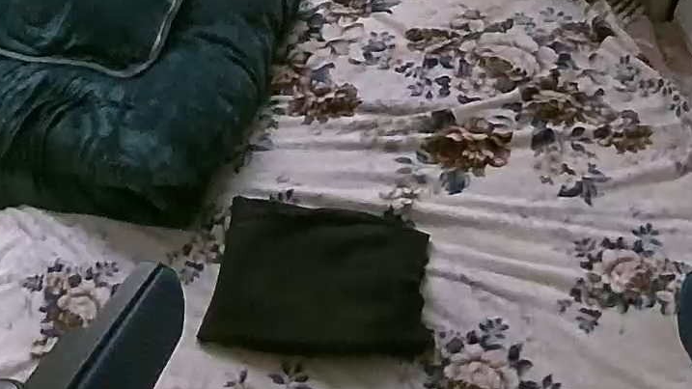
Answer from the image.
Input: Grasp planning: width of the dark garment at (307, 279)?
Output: Around 30.7cm across.
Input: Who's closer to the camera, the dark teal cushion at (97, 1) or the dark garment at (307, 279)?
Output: The dark garment, by the look of it.
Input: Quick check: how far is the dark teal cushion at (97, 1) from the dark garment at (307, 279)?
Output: Around 72.7cm, point to point.
